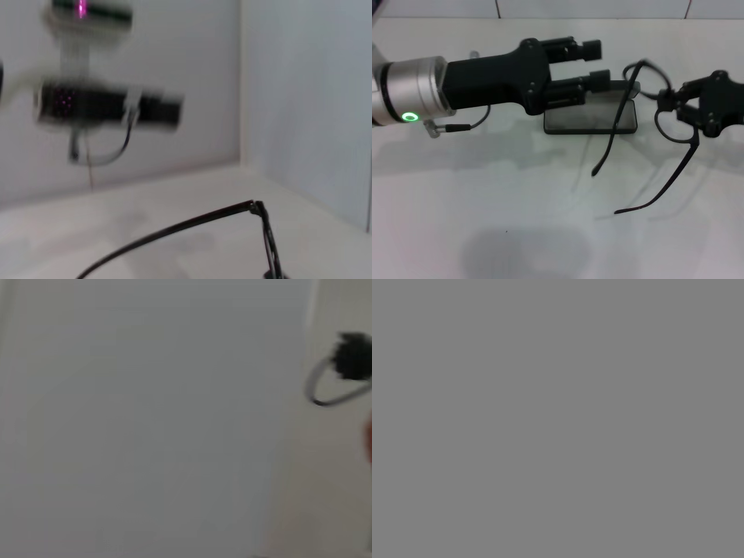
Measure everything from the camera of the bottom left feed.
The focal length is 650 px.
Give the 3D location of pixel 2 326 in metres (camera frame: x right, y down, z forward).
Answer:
(-0.214, -0.107, 0.761)

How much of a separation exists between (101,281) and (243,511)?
0.309 meters

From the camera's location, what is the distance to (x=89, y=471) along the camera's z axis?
738 millimetres

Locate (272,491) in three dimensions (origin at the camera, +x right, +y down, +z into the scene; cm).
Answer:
(9.4, 8.0, 71.1)

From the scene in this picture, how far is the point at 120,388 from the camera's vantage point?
0.746 m

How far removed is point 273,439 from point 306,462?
59.2 centimetres

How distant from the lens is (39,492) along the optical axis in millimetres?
739

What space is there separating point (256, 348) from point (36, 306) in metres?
0.260

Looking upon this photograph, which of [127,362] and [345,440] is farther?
[345,440]

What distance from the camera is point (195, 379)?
0.737m

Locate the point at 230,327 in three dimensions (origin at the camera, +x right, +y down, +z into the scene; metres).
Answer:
(0.050, -0.101, 0.739)

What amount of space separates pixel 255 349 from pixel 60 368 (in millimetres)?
224

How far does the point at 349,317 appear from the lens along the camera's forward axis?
138.3 cm

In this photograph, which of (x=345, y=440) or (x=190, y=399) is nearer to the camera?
(x=190, y=399)

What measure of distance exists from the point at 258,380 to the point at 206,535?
181mm

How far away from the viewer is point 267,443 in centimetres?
71.5

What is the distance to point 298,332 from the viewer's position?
2.370 feet

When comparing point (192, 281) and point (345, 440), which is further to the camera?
point (345, 440)

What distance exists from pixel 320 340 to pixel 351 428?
0.662ft

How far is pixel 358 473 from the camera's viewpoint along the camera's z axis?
4.265 feet

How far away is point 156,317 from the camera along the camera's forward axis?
75.1cm
